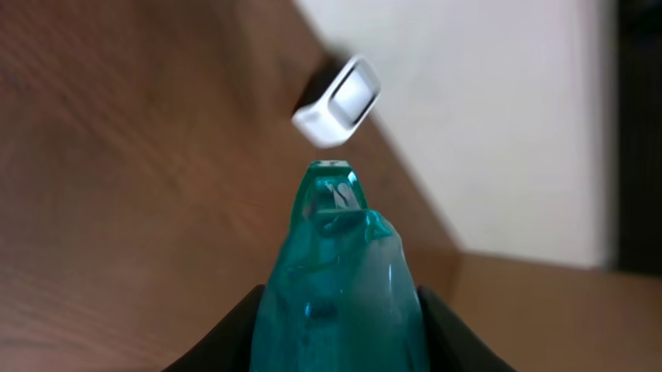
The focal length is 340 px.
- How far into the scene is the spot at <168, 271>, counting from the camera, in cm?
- Approximately 39.1 cm.
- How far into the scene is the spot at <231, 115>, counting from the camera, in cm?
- Approximately 44.5 cm.
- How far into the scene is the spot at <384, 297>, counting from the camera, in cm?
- Approximately 7.6 cm.
